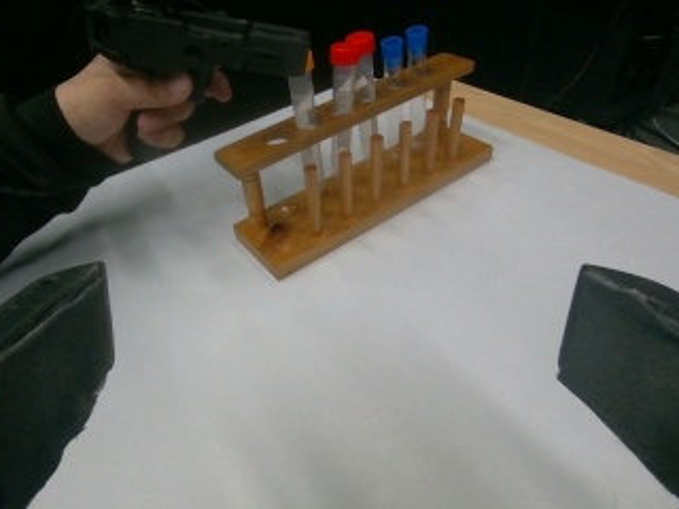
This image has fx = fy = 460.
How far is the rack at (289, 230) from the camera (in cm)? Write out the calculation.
Physical size ≈ 19.5 cm
Opposite edges: (249, 214), (462, 117)
Apparent size = sqrt((462 - 249)^2 + (214 - 117)^2) = 234 px
Distance from the camera = focal length * physical size / apparent size = 460 * 19.5 / 234 = 38.3 cm
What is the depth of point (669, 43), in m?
1.269
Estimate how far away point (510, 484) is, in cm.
22.3
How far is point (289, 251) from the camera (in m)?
0.350
